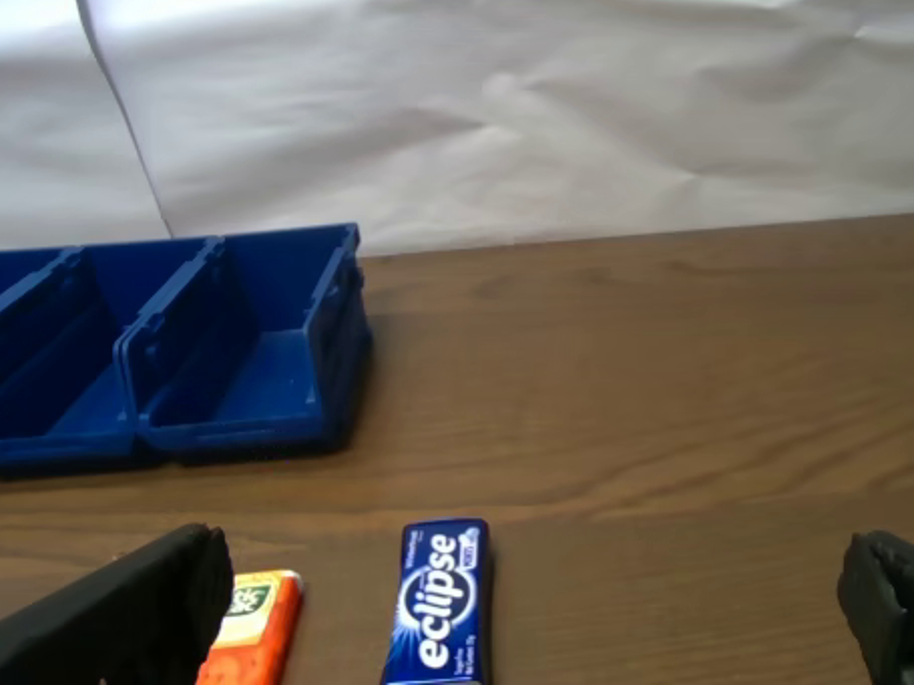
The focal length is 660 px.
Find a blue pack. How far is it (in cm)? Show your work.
Pixel: (446, 575)
Endpoints: (396, 600), (488, 602)
Size in the image = sqrt((488 - 396)**2 + (602 - 600)**2) = 92 px
Actual size ~ 3.6 cm
Depth = focal length * actual size / size in the image = 660 * 3.6 / 92 = 25.8 cm
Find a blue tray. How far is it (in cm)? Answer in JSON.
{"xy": [181, 344], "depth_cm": 38.5}
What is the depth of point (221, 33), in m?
0.50
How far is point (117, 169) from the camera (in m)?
0.55
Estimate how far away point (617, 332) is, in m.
0.48
